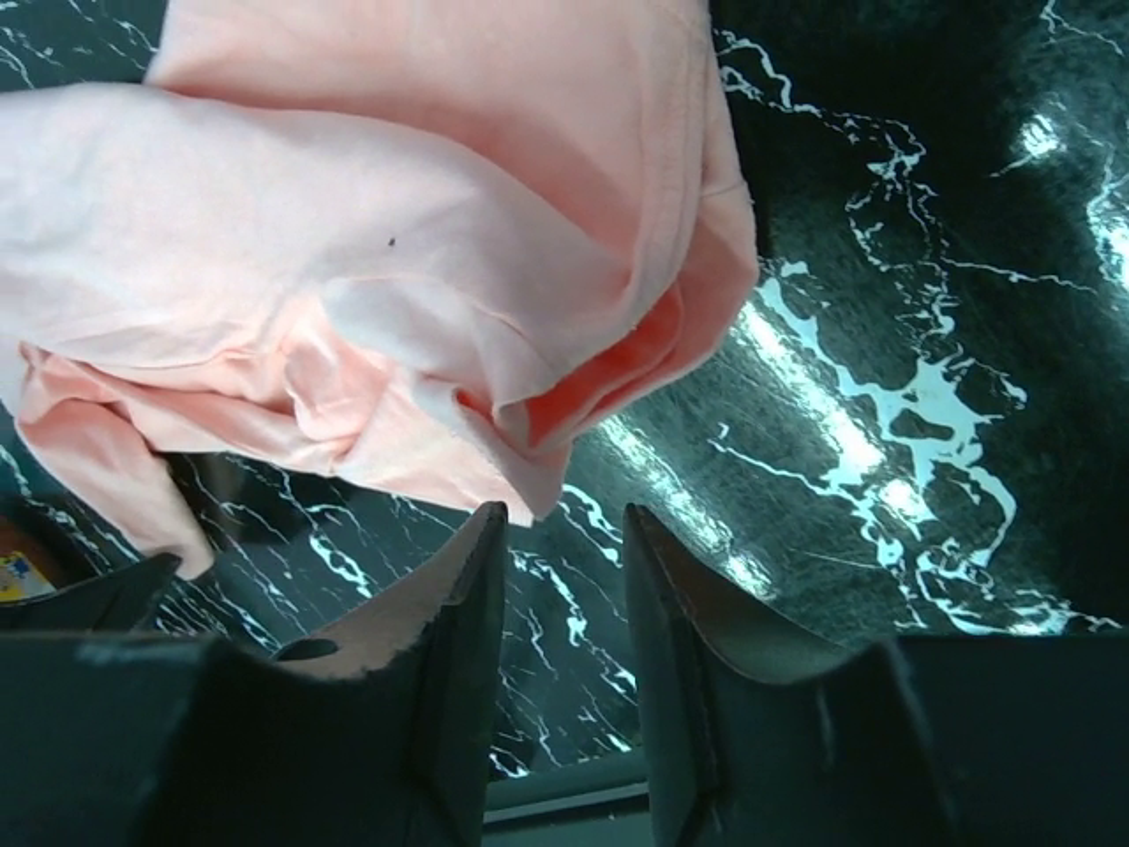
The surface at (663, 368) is 0.03 m above the tabletop.
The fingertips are 0.11 m off the tabletop.
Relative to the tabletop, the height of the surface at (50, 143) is 0.02 m.
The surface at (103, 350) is 0.03 m above the tabletop.
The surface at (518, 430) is 0.06 m above the tabletop.
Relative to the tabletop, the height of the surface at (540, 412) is 0.05 m.
